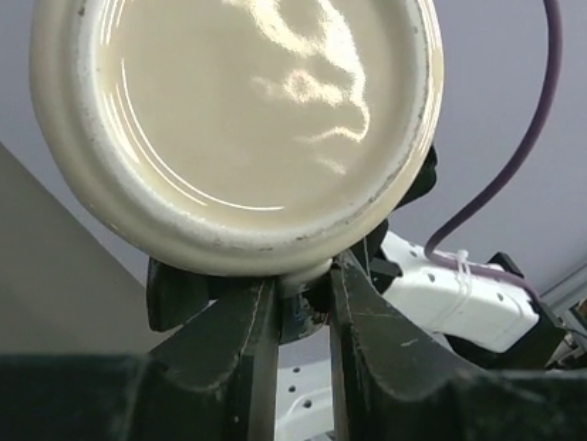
So how far away from us is pixel (30, 283) in this picture? In centimetres, please.

60.8

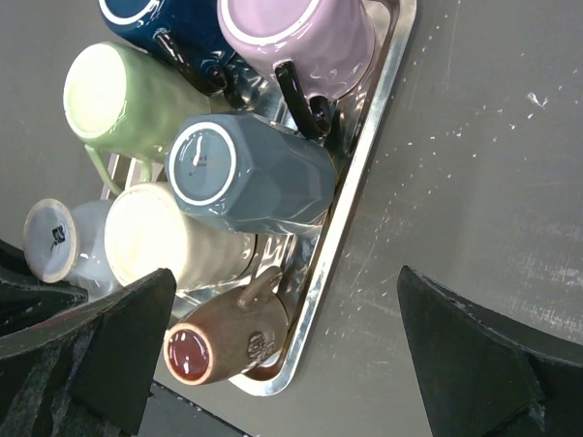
So how far away from us is pixel (191, 213) in this picture? In centimetres, please.

22.5

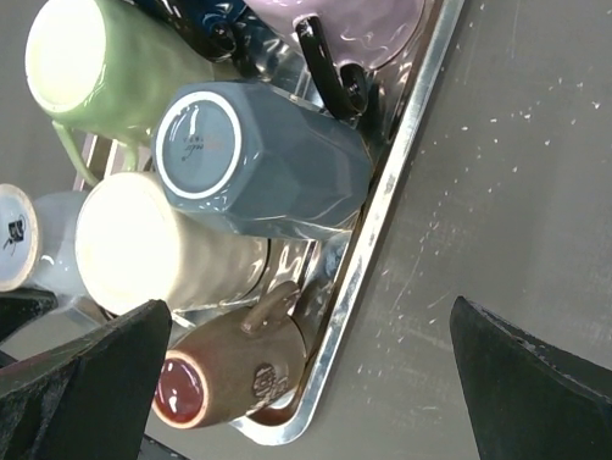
So how far away from us is pixel (277, 375) in this picture? In centimetres, please.

28.2

